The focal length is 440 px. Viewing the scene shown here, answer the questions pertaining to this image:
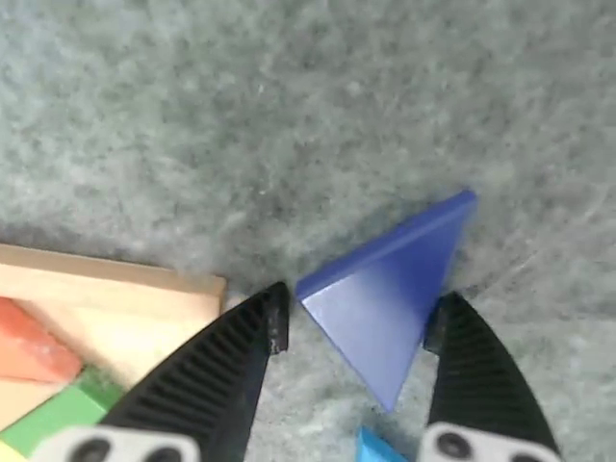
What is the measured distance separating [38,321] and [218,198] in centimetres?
6.1

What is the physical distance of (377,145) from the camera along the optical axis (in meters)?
0.10

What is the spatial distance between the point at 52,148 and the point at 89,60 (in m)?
0.02

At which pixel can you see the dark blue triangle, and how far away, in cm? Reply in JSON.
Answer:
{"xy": [386, 289], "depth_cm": 10.5}

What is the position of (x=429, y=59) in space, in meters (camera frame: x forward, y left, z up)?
(0.089, -0.026, 0.034)

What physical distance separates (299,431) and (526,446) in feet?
0.27

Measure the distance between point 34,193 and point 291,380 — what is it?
0.09m

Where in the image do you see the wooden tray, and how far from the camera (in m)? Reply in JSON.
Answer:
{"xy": [126, 286], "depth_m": 0.106}

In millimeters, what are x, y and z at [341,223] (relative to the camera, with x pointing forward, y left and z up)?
(107, -9, 1)

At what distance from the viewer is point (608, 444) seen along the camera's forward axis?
13.3 cm

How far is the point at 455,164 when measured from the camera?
0.10 metres

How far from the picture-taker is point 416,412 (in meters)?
0.13

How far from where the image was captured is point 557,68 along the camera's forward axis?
3.46 inches

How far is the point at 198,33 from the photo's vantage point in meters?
0.09

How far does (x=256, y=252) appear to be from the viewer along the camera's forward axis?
0.11 m

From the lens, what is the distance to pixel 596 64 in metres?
0.09

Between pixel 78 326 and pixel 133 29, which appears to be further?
pixel 78 326

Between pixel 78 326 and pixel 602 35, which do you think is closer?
pixel 602 35
